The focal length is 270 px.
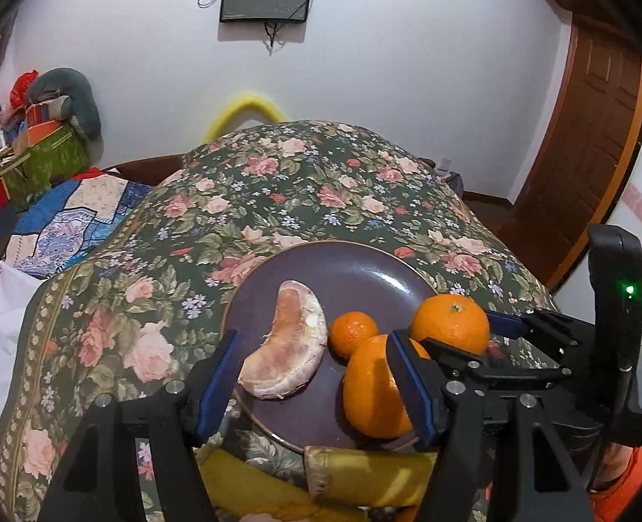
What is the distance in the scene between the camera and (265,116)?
120.1 cm

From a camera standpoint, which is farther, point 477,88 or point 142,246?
point 477,88

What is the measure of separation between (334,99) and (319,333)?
1.372 metres

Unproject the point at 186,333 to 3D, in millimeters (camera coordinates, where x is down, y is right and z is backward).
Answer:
(57, -107, -187)

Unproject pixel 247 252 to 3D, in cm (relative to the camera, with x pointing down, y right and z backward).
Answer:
(-1.0, -8.3, -29.3)

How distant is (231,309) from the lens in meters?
0.198

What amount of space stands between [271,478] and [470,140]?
77.91 inches

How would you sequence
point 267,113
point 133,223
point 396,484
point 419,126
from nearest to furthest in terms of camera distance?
point 396,484
point 133,223
point 267,113
point 419,126

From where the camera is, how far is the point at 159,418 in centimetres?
5.5

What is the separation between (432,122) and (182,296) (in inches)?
65.75

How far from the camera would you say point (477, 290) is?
0.879 feet

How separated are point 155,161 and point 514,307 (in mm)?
942

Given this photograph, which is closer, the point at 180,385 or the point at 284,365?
the point at 180,385

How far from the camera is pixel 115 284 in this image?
0.682 ft

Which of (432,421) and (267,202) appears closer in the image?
(432,421)

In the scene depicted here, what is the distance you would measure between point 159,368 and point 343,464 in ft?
0.474

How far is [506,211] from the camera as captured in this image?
1.909m

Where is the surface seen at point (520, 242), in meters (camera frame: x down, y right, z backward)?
(-0.147, 1.510, -1.595)

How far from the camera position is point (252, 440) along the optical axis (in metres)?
0.144

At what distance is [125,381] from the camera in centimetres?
14.5

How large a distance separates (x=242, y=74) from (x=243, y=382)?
1.360m

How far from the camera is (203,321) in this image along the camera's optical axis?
199mm

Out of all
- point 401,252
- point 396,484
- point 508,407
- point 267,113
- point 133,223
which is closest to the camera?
point 508,407
